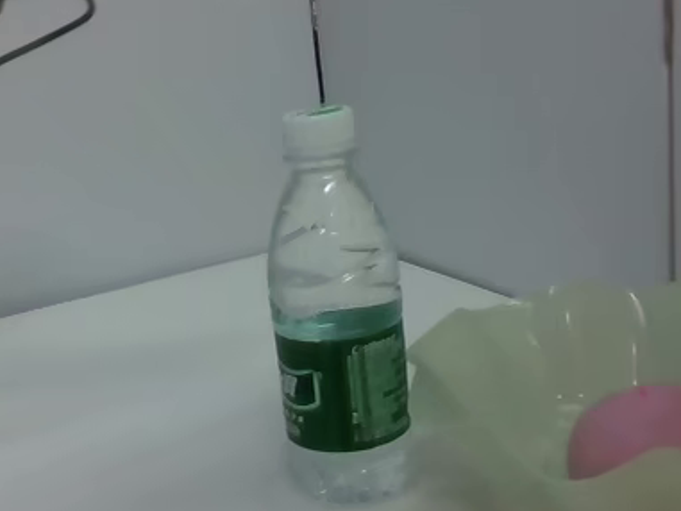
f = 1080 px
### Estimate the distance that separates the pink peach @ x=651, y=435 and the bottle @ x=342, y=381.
It comes to 127 mm.

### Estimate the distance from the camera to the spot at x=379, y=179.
Depth: 883 mm.

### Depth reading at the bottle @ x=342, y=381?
472 mm, roughly.

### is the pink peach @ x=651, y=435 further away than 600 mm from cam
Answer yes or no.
No

